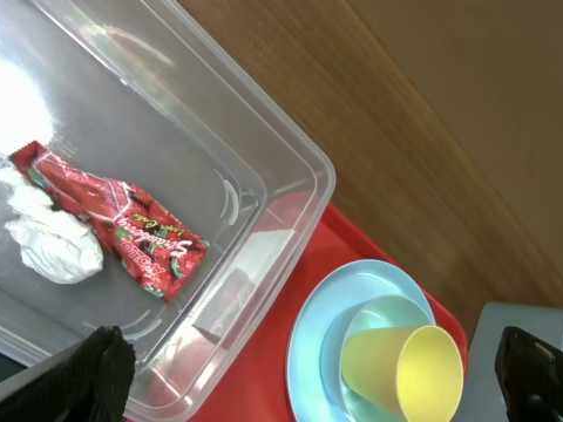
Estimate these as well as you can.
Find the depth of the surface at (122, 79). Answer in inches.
12.0

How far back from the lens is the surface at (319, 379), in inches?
13.3

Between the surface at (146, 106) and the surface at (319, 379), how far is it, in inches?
10.8

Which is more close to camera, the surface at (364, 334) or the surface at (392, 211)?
surface at (364, 334)

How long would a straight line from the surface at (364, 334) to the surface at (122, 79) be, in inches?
11.3

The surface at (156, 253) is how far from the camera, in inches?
11.1

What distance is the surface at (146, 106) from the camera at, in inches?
12.2

